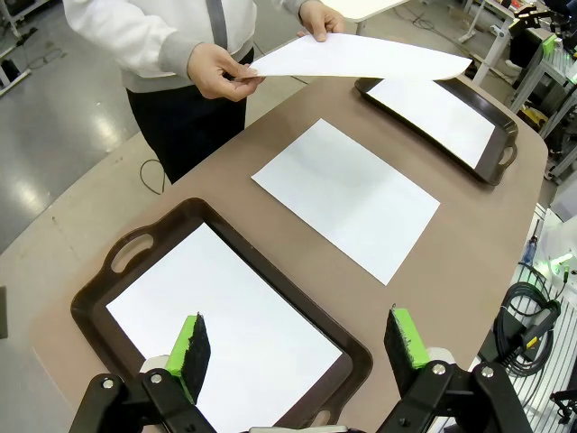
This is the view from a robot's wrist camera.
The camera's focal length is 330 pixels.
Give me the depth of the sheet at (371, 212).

56.1cm

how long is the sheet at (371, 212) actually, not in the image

29.2cm

